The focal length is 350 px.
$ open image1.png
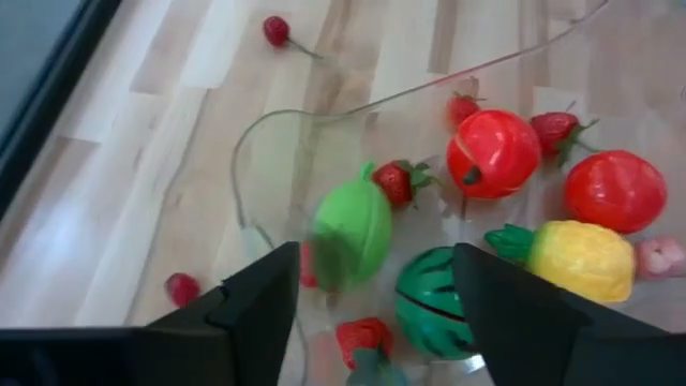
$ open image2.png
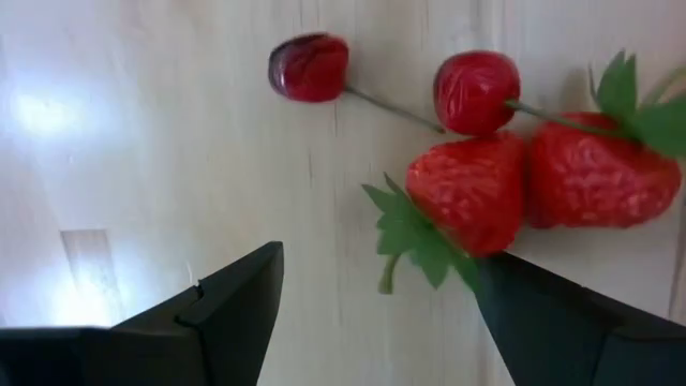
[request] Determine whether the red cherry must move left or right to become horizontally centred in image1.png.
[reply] right
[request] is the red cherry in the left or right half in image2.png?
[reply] right
